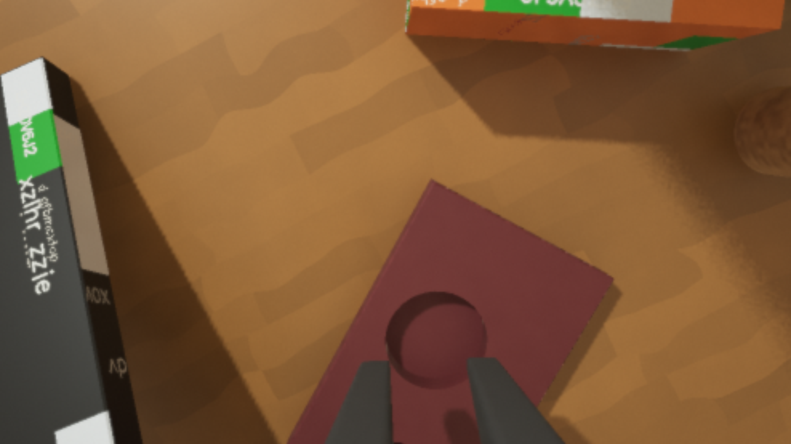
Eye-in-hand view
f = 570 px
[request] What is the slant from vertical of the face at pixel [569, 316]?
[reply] 90°
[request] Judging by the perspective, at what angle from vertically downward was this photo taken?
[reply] 10°
